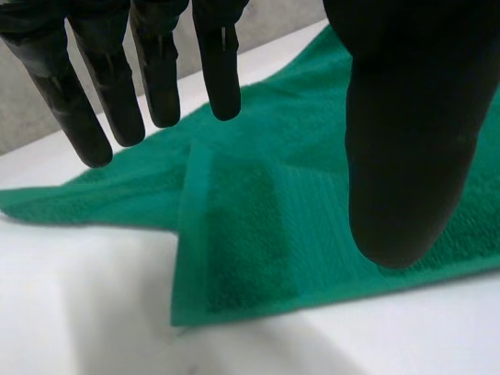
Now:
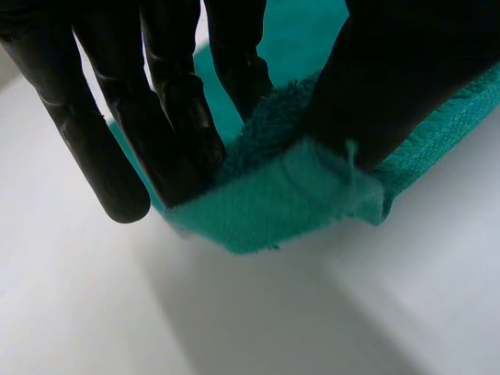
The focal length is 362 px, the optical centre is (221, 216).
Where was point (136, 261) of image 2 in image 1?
out of view
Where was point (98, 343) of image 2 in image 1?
out of view
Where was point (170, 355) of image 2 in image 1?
out of view
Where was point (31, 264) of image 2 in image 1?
out of view
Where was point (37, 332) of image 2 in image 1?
out of view
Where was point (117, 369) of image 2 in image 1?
out of view
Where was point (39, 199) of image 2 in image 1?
out of view
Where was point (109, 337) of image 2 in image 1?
out of view
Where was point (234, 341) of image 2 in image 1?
out of view
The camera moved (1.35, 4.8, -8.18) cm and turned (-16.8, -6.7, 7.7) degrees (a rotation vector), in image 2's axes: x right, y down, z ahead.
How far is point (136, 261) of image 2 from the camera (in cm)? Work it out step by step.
Same point in image 1: out of view, so can't triangulate
Depth by eye ≈ 28.3 cm
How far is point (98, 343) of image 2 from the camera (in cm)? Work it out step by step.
Same point in image 1: out of view, so can't triangulate
Depth by eye ≈ 25.8 cm
